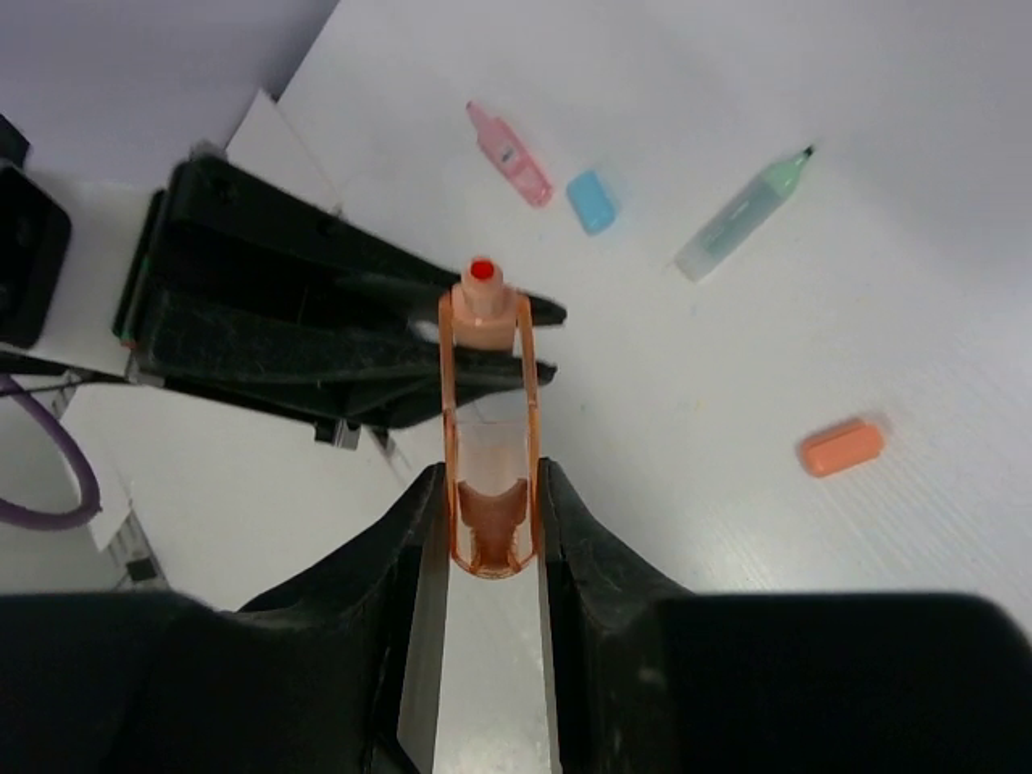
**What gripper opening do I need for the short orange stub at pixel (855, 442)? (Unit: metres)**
The short orange stub at pixel (855, 442): about 0.024 metres.

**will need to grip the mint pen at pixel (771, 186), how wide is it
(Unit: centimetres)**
Maybe 2.5 centimetres.

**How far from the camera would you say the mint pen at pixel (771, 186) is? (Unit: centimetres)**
Somewhere near 39.0 centimetres.

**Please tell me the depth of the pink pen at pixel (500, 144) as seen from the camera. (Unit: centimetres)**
Depth: 49.3 centimetres.

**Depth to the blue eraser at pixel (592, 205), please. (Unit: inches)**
It's about 17.6 inches away.

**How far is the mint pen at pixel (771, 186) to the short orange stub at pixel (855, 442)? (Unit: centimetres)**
Just about 16.2 centimetres.

